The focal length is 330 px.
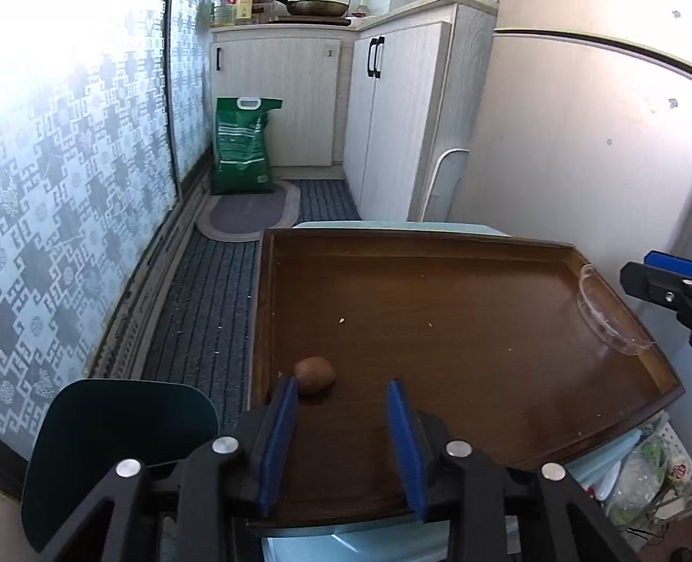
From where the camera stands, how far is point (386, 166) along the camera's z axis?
795 mm

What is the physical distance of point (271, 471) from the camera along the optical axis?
0.069m

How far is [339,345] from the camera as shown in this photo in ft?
0.525

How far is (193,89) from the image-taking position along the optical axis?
1047mm

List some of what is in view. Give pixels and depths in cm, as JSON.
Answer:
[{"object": "nut", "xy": [314, 374], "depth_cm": 13.6}, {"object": "brown tray", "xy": [475, 323], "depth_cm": 18.0}]

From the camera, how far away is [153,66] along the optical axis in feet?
1.963

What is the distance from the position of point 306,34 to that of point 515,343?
137.2cm

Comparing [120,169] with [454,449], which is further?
[120,169]

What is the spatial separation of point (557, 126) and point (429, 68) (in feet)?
0.944

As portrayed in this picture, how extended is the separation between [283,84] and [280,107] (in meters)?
0.106

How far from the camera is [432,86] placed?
490 mm

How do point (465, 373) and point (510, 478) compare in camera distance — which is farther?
point (465, 373)

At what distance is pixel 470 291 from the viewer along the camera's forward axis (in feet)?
0.666

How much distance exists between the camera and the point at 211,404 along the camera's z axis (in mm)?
279

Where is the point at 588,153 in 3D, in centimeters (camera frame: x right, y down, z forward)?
(26.0, -14.2, 26.1)

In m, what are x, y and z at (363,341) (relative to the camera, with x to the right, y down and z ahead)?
(0.009, 0.031, 0.163)

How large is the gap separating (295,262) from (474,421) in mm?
142

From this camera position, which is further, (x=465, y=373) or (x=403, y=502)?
(x=465, y=373)
